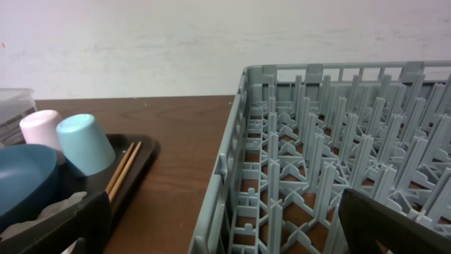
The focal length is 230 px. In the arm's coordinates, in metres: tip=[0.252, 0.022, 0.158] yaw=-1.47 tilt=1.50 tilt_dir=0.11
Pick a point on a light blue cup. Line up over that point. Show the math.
Light blue cup: at (85, 144)
Going straight down, the gripper lands: below the picture
Offset right in the picture: about -0.227 m
Offset up in the picture: about 0.225 m
Picture right, in the arm's axes = (cos(yaw), sin(yaw)) = (cos(-1.47), sin(-1.47)) = (0.101, -0.995)
Picture up, in the arm's axes = (-sin(yaw), cos(yaw)) = (0.995, 0.101)
Move = offset right * picture right + offset up * picture up = -0.227 * (0.101, -0.995) + 0.225 * (0.995, 0.101) = (0.201, 0.249) m
New position = tip + move = (0.252, 0.022) + (0.201, 0.249) = (0.453, 0.271) m
Distance to move = sqrt(0.201^2 + 0.249^2) = 0.320 m
Lined up before moving (within 0.02 m)? 0.320 >= 0.02, so no
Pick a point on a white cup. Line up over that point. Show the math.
White cup: at (39, 127)
Going straight down, the gripper lands: below the picture
Offset right in the picture: about -0.308 m
Offset up in the picture: about 0.248 m
Picture right, in the arm's axes = (cos(yaw), sin(yaw)) = (cos(-1.47), sin(-1.47)) = (0.101, -0.995)
Picture up, in the arm's axes = (-sin(yaw), cos(yaw)) = (0.995, 0.101)
Move = offset right * picture right + offset up * picture up = -0.308 * (0.101, -0.995) + 0.248 * (0.995, 0.101) = (0.216, 0.332) m
New position = tip + move = (0.252, 0.022) + (0.216, 0.332) = (0.468, 0.354) m
Distance to move = sqrt(0.216^2 + 0.332^2) = 0.396 m
Lined up before moving (within 0.02 m)? 0.396 >= 0.02, so no
